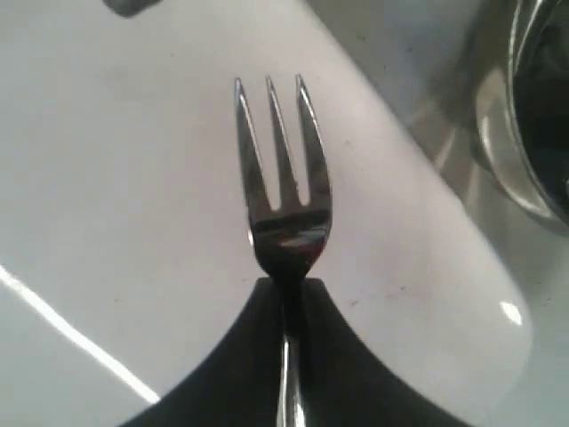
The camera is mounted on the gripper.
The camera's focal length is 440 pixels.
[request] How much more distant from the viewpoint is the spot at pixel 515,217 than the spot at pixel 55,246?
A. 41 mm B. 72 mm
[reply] A
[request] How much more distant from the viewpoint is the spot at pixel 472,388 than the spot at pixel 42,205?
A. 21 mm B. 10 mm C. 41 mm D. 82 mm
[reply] C
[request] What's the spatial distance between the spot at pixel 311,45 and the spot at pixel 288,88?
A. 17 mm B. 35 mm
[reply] A
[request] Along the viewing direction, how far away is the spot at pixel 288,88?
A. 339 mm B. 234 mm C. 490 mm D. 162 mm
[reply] D
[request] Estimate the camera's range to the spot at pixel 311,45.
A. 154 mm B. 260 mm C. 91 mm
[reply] A
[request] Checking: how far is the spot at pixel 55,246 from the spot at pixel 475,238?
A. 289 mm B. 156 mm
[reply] B
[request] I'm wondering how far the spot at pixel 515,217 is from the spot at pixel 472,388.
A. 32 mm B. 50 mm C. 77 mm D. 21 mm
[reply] C
